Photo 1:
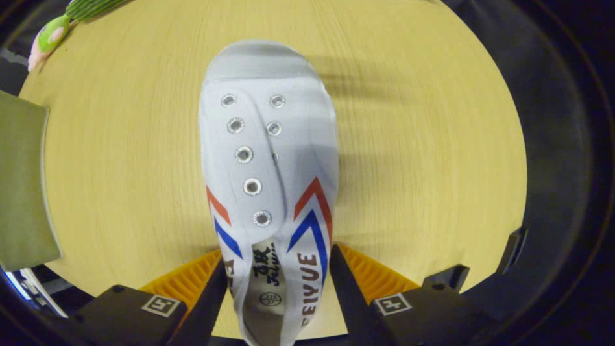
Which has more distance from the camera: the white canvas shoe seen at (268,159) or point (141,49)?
Point (141,49)

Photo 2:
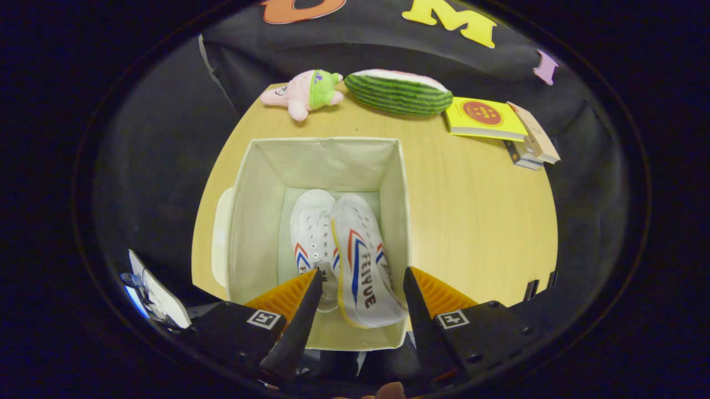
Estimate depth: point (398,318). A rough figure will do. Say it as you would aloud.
Twelve centimetres

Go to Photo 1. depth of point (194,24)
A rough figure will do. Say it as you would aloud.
Fourteen centimetres

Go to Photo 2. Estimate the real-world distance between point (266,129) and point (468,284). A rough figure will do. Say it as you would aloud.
Fifty-three centimetres

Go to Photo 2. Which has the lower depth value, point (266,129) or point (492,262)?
Point (492,262)

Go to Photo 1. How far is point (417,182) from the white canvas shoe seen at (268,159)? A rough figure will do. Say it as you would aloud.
Twelve centimetres

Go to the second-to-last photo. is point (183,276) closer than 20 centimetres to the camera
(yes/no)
Yes

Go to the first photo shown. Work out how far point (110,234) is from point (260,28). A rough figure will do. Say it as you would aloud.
Twenty-six centimetres

